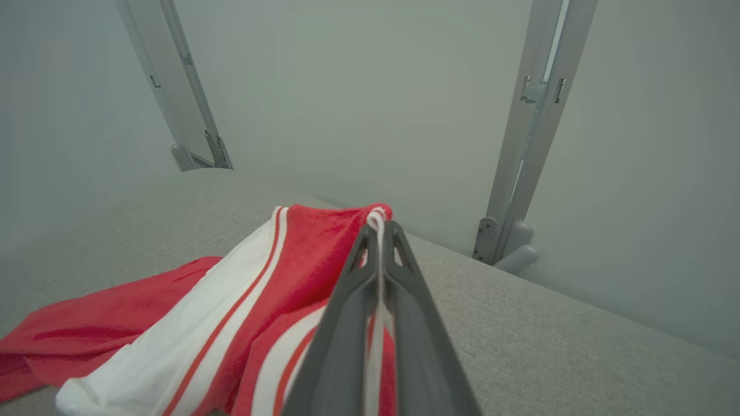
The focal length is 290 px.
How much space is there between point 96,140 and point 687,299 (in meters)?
1.405

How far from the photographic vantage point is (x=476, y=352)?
0.228m

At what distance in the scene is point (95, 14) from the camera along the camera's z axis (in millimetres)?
717

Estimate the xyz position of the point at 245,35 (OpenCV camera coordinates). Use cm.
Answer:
(-30.8, -43.0, 70.7)

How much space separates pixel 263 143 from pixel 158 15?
1.502 feet

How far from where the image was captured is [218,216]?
0.401m

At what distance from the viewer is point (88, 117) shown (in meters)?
0.765

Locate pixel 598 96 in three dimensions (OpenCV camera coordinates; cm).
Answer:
(32.6, -15.7, 39.3)

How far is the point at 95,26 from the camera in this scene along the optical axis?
0.724 meters

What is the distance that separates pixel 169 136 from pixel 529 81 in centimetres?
105.5

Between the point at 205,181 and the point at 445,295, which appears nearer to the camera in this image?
the point at 445,295

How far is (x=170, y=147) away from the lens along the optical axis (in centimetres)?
96.4

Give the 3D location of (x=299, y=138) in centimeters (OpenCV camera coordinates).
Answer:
(-19.0, -18.9, 79.1)

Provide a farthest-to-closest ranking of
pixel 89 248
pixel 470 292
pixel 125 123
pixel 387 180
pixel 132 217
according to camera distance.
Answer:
pixel 125 123 → pixel 387 180 → pixel 132 217 → pixel 89 248 → pixel 470 292

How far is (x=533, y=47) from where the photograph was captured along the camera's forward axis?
0.403 meters

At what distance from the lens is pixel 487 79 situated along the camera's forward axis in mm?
457

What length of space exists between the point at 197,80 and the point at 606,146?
3.608ft

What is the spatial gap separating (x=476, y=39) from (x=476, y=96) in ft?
0.282

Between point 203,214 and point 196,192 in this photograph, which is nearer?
point 203,214

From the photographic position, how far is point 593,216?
0.476 meters

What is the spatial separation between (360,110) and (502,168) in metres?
0.316

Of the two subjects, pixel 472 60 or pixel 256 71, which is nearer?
pixel 472 60

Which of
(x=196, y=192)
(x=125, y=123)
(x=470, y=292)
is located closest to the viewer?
(x=470, y=292)
